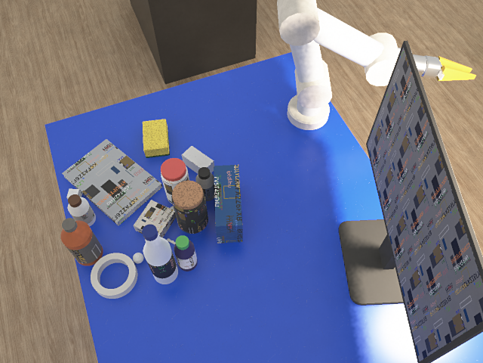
- camera-nearest of pixel column 33, row 325 and pixel column 88, row 101: Pixel column 33, row 325.
- distance camera to the jar at pixel column 190, row 206: 1070 millimeters.
- depth margin the box at pixel column 197, row 159 over the bottle at pixel column 81, row 242: 210 millimeters.
- pixel column 149, row 263 observed depth: 1022 millimeters.
- straight-line distance the bottle at pixel column 81, row 242 to the jar at pixel column 190, row 206: 260 millimeters.
